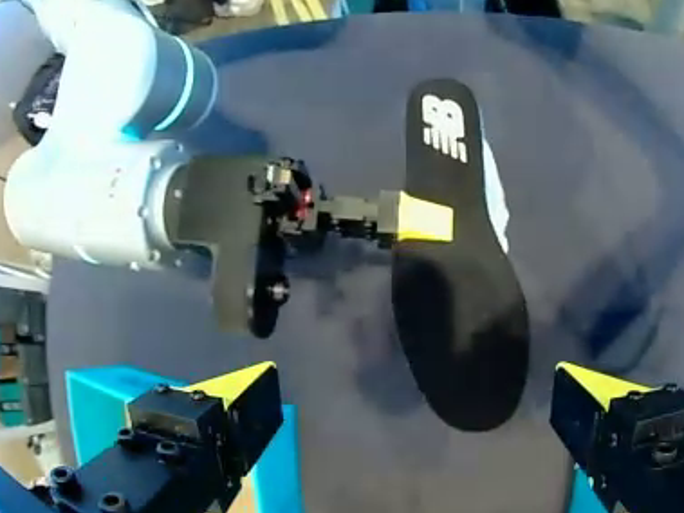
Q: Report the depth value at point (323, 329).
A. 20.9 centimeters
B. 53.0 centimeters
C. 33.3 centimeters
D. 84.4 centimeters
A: B
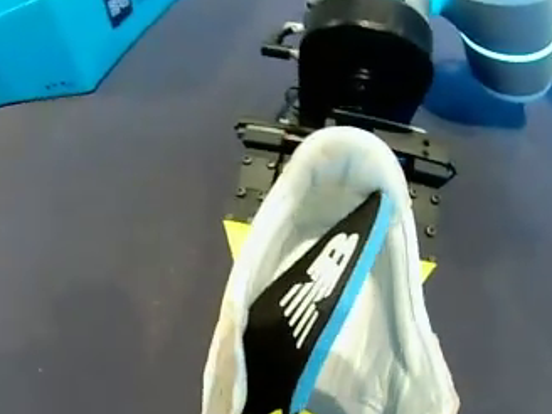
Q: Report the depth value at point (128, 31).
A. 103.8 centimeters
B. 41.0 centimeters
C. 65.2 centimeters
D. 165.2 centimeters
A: B
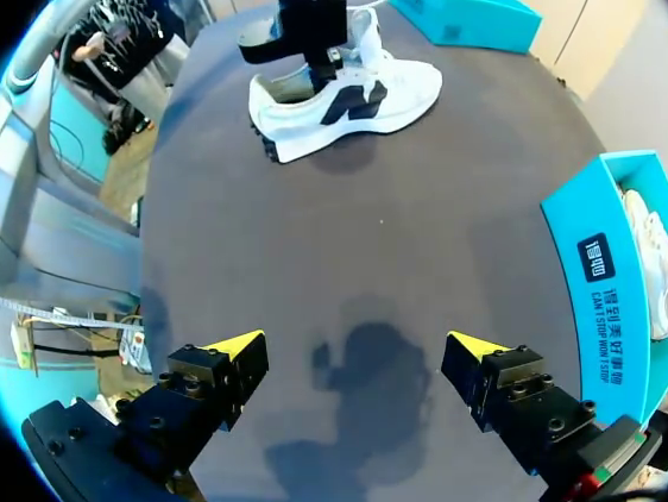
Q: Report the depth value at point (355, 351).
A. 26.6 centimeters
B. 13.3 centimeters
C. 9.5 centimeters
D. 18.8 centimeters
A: A
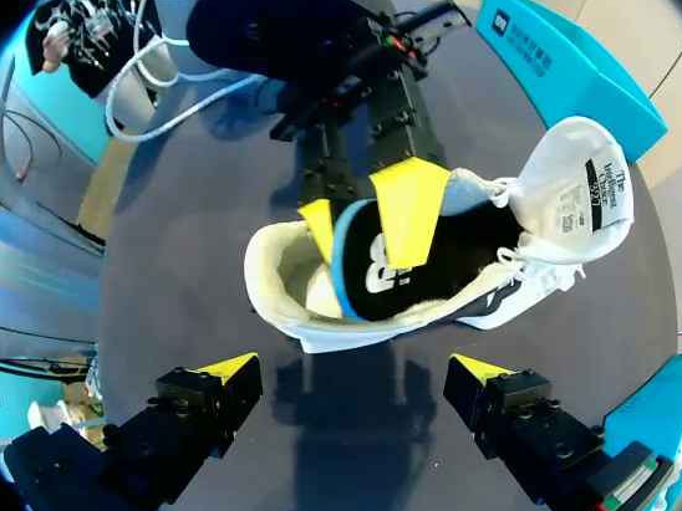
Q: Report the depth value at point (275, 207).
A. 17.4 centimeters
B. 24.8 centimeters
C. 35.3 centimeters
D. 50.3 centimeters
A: B
